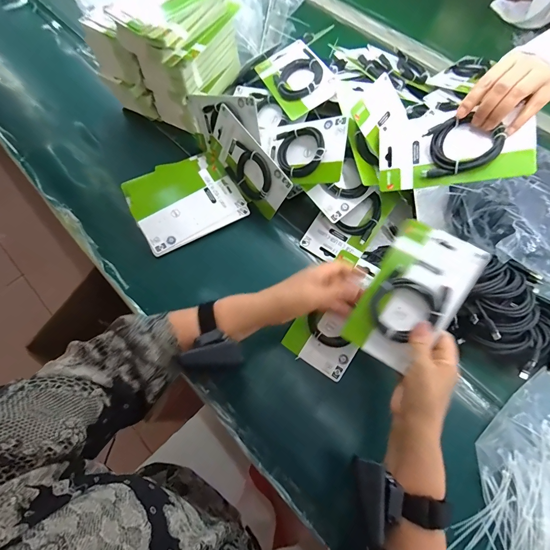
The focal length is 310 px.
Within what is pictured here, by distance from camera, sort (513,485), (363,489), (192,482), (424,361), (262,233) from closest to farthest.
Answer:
(363,489) < (424,361) < (513,485) < (192,482) < (262,233)

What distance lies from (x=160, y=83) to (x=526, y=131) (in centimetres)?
59.2

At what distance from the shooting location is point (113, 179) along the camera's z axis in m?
0.659

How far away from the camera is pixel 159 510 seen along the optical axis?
26.1 centimetres

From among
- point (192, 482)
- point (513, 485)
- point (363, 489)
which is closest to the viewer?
point (363, 489)

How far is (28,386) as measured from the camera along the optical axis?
11.05 inches

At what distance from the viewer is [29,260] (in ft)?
7.610

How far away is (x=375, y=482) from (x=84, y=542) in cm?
25.0

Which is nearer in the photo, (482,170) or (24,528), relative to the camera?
(24,528)

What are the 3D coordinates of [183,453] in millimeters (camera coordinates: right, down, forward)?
(-182, 353, 623)

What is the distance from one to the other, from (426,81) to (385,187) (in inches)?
18.30

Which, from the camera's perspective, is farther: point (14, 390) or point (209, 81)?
point (209, 81)

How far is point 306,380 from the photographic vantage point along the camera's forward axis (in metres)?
0.471

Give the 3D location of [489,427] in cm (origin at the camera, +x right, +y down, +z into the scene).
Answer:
(28.9, 20.5, 42.4)

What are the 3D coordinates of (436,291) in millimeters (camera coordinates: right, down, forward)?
(198, 20, 386)

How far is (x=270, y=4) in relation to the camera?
0.618 m

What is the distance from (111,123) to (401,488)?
2.780 ft

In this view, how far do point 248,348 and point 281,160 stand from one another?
1.024 ft

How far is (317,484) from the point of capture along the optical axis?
420 mm

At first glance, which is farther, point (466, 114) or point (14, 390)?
point (466, 114)

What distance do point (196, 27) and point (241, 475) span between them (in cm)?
81.5

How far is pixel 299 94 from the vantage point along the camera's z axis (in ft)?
1.732

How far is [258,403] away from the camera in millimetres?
463
